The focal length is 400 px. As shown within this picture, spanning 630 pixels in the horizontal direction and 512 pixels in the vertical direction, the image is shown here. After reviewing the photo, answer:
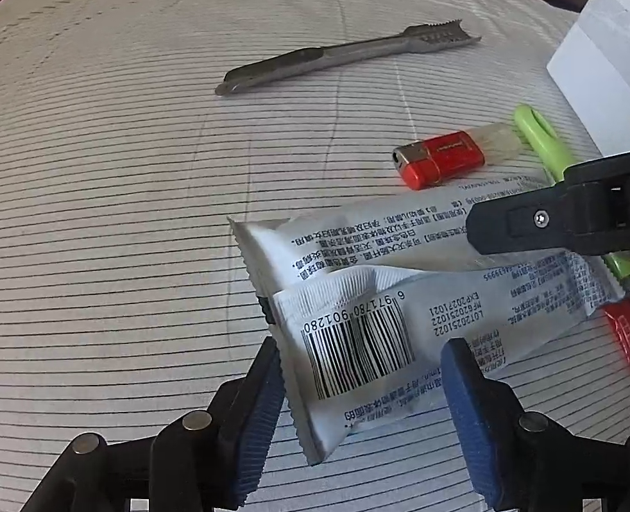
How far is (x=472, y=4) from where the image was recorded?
285 mm

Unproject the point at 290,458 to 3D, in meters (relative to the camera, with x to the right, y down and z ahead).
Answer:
(-0.009, 0.066, 0.117)

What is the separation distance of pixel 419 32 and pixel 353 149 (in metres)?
0.12

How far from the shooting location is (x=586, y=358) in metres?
0.14

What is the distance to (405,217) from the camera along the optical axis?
0.434 ft

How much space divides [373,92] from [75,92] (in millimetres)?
168

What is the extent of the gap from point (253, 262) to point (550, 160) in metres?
0.17

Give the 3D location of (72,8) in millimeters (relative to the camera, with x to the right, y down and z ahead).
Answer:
(-191, -179, 212)

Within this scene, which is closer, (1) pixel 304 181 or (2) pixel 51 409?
(2) pixel 51 409

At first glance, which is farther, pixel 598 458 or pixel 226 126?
pixel 226 126

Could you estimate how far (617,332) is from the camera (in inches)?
5.94

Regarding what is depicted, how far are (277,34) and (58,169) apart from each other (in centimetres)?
14.9

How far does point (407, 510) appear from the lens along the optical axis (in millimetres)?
111

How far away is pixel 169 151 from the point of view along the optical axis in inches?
6.51

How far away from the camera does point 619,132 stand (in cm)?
18.5

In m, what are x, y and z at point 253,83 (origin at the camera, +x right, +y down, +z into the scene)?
(-0.033, -0.086, 0.186)

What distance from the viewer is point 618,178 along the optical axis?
0.223ft

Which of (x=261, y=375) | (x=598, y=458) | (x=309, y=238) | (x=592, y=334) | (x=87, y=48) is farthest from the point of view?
(x=87, y=48)

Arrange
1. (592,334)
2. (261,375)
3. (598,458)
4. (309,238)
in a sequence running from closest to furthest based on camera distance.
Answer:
(598,458) < (261,375) < (309,238) < (592,334)

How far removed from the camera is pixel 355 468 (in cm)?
11.7

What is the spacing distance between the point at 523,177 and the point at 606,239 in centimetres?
12.6

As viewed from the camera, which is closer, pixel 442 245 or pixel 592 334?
pixel 442 245

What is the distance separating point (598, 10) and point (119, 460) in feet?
1.08
